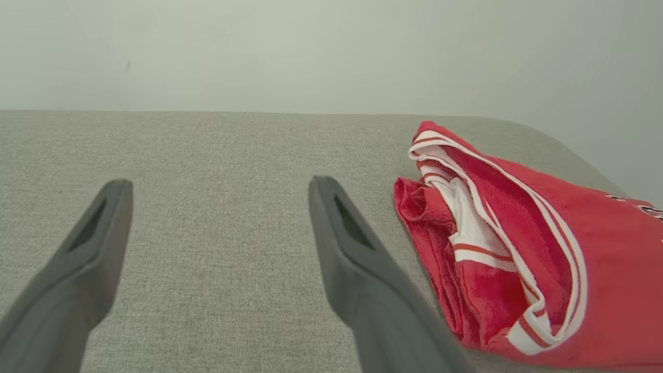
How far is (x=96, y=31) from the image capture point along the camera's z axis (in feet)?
1.825

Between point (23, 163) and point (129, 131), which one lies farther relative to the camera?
point (129, 131)

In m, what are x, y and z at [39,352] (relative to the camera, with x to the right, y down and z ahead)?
(-0.044, 0.026, 0.061)

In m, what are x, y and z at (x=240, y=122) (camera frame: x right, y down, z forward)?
(-0.090, -0.066, 0.439)

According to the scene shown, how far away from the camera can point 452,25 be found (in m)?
0.628

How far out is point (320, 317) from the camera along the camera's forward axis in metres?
0.246

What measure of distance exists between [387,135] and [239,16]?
10.99 inches

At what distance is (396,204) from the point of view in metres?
0.331

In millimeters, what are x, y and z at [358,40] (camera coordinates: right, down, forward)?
(36, -200, 619)

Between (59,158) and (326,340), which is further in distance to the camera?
(59,158)

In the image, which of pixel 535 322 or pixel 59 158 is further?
pixel 59 158

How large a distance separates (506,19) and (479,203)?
437 mm

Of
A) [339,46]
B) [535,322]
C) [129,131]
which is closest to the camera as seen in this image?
[535,322]

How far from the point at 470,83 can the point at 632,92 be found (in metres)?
0.231

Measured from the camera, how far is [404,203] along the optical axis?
1.062 feet

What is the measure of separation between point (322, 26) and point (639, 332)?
48.2 centimetres

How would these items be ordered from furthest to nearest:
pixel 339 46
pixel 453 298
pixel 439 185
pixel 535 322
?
pixel 339 46 → pixel 439 185 → pixel 453 298 → pixel 535 322

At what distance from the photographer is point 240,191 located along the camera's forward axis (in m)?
0.330

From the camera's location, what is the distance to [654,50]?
682mm

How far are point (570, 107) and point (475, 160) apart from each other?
475 millimetres

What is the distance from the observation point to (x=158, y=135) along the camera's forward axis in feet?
1.287

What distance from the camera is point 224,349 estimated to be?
22.0cm

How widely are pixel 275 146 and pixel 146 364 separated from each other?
236 mm
